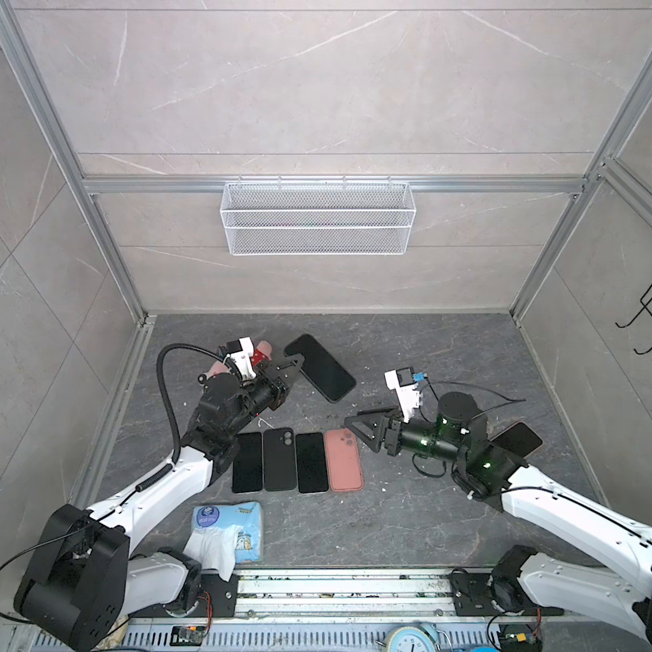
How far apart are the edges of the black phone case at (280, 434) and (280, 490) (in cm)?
13.4
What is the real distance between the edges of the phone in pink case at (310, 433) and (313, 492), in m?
0.138
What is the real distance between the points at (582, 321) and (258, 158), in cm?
88.6
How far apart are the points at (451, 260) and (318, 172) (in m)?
0.463
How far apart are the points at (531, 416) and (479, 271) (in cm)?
43.2
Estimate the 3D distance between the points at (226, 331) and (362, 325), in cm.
41.2
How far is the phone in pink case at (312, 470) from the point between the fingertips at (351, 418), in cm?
24.1
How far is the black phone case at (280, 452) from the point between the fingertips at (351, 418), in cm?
27.0
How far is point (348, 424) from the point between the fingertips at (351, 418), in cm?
3.5
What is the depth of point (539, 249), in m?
1.108
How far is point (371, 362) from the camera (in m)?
1.113
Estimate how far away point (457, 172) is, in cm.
93.7
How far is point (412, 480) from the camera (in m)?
0.901
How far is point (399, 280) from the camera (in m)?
1.184
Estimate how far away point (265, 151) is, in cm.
89.7
